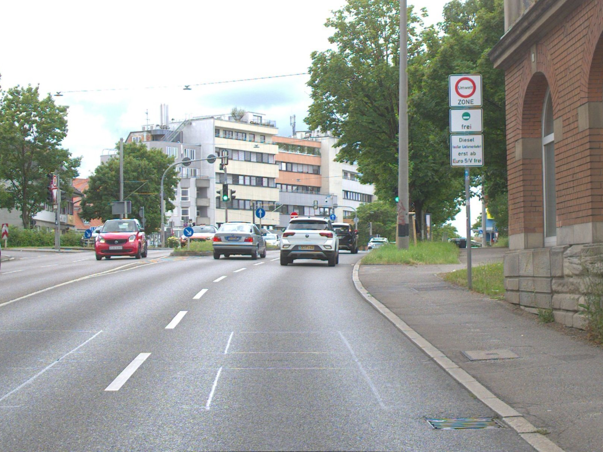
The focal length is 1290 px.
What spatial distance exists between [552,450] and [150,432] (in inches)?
109

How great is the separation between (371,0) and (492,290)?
33.6 metres

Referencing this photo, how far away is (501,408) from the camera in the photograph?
1003 centimetres

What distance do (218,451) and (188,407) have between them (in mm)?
2013

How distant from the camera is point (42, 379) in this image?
11789 millimetres

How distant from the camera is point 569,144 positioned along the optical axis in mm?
16550

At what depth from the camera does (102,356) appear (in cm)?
1375

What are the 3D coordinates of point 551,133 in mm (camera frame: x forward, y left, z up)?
(18923, -3662, 1346)

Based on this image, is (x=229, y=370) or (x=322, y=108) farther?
(x=322, y=108)

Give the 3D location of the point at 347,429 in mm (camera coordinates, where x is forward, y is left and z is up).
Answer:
(9117, -324, -1428)

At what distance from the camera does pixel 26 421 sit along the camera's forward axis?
373 inches

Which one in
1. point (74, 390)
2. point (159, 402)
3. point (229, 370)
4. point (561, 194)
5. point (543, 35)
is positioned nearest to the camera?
point (159, 402)

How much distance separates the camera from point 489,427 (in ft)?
31.0

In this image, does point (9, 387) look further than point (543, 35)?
No

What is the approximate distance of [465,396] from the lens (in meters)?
10.9

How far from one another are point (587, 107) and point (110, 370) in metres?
6.67

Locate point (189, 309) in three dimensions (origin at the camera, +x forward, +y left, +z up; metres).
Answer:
(20.45, 1.78, -1.31)

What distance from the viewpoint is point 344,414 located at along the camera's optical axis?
984 cm

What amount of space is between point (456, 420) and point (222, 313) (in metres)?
10.4

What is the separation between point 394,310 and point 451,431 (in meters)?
10.8

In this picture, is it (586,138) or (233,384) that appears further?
(586,138)

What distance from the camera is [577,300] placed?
15.9 meters

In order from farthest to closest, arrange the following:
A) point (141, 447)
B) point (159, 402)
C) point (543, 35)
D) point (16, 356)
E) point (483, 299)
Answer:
1. point (483, 299)
2. point (543, 35)
3. point (16, 356)
4. point (159, 402)
5. point (141, 447)
